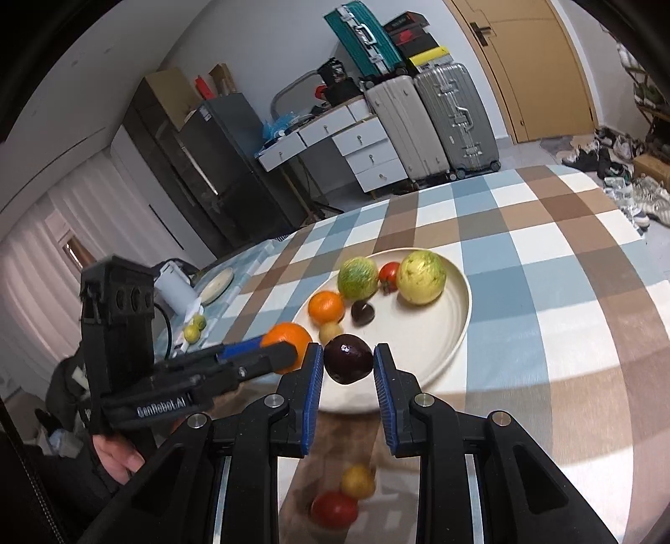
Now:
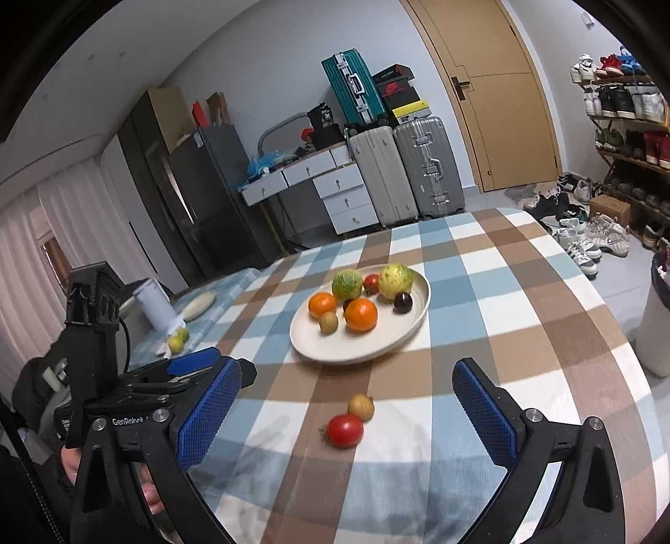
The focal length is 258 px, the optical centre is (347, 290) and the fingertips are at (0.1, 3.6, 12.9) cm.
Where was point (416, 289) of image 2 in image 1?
[450, 287]
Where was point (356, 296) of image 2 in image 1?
[369, 294]
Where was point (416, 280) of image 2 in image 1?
[449, 274]
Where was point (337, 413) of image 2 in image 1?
[330, 486]
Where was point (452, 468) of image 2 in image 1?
out of view
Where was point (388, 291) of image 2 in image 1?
[412, 294]
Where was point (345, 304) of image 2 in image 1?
[354, 307]
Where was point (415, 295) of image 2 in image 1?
[448, 296]
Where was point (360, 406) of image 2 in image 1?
[356, 486]
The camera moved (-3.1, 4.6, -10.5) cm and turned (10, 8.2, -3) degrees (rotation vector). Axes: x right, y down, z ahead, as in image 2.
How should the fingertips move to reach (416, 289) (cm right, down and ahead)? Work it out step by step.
In image 1: (450, 287)
Lens distortion: small
Corrected for the turn = (450, 287) rotated by (-10, -8.2, 3) degrees = (409, 336)
Disparity in y = 336 - 289 = 47 px
Pixels from centre = 336 - 290 = 46 px
Depth = (focal length · move down - pixels from centre · move ahead) / disparity = (258 · 4.6 - 46 · (-10.5)) / 47 = (1186.8 - (-483)) / 47 = 1669.8 / 47 = 35.5 cm
Right of the camera ≈ 9.8 cm
Down from the camera ≈ -0.1 cm
Offset = (right, down, depth) - fingertips = (9.8, -0.1, 35.5) - (0.1, 3.6, 12.9) = (9.7, -3.7, 22.6) cm
Between the fingers? no
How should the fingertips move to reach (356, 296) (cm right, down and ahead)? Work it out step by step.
In image 1: (369, 294)
Lens distortion: small
Corrected for the turn = (369, 294) rotated by (-10, -8.2, 3) degrees = (331, 340)
Disparity in y = 340 - 296 = 44 px
Pixels from centre = 340 - 290 = 50 px
Depth = (focal length · move down - pixels from centre · move ahead) / disparity = (258 · 4.6 - 50 · (-10.5)) / 44 = (1186.8 - (-525)) / 44 = 1711.8 / 44 = 38.9 cm
Right of the camera = (x - centre x) · depth / focal length = (356 - 347) · 38.9 / 258 = 1.4 cm
Down from the camera = (y - centre y) · depth / focal length = (296 - 290) · 38.9 / 258 = 0.9 cm
Offset = (right, down, depth) - fingertips = (1.4, 0.9, 38.9) - (0.1, 3.6, 12.9) = (1.3, -2.7, 26.0) cm
Between the fingers? no
